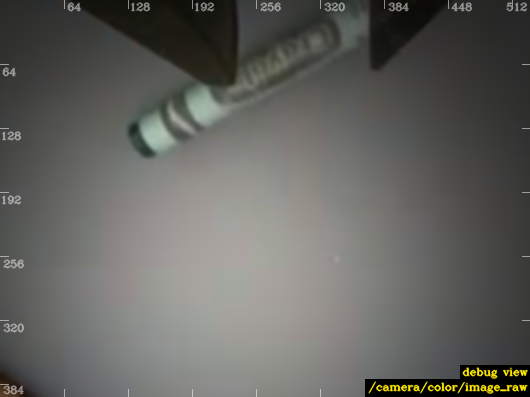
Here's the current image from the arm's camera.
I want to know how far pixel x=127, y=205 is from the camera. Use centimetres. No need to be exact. 17 cm.
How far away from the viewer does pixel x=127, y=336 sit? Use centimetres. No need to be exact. 19 cm from the camera.
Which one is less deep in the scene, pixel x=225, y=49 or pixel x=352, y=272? Pixel x=225, y=49 is closer to the camera.
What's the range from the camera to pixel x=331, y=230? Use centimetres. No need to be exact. I'd say 17 cm.
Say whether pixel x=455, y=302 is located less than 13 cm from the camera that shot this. No.
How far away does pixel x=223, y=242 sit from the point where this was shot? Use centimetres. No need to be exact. Depth: 17 cm.
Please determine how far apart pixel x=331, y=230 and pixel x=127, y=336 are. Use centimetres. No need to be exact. Around 6 cm.
